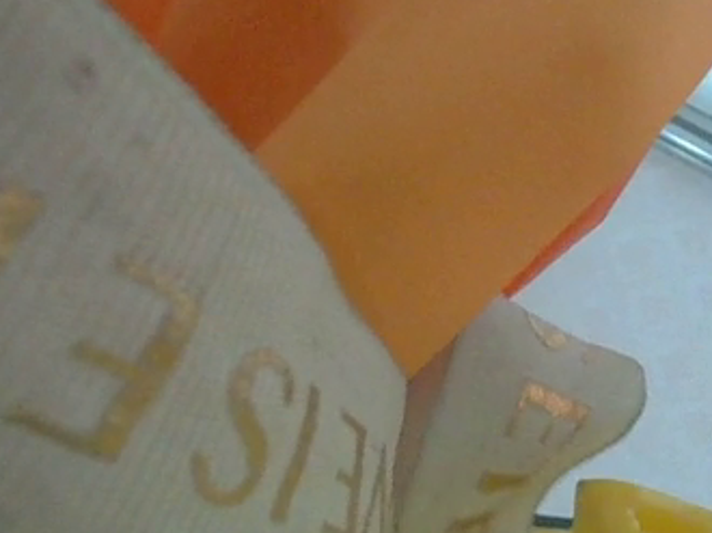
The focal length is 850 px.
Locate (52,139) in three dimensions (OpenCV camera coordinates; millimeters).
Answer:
(-17, -7, 49)

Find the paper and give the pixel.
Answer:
(510,5)

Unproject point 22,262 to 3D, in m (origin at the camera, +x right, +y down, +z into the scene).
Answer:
(-0.018, 0.000, 0.049)

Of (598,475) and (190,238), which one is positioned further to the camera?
(598,475)

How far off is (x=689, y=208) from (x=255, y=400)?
27.32 inches

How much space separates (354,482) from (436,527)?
20 millimetres

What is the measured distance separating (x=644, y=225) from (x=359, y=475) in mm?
666

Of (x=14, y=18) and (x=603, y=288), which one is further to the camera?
(x=603, y=288)

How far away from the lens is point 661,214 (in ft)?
2.27

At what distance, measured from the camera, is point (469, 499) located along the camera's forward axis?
0.09 metres

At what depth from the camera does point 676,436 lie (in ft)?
2.12

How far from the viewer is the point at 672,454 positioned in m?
0.65

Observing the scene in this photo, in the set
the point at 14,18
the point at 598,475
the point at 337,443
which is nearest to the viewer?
the point at 14,18

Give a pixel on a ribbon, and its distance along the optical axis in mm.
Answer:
(100, 350), 53 mm

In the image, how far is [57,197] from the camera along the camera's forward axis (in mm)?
50

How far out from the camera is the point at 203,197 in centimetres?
5.7

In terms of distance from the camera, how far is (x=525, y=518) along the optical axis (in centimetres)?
9.4

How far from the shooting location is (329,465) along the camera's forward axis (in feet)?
0.23
